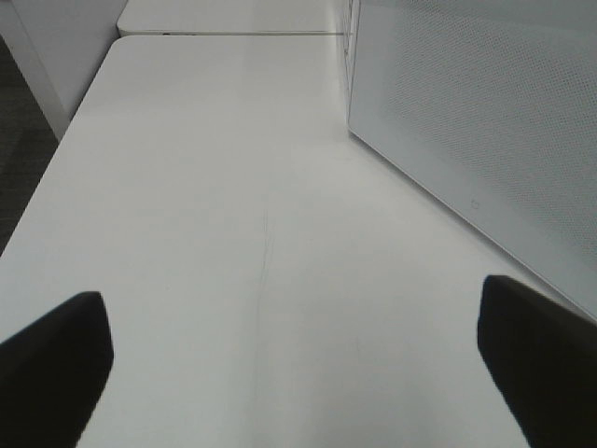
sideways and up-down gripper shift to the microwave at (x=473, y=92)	14.8 cm right and 2.3 cm up
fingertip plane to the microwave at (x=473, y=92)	28.1 cm
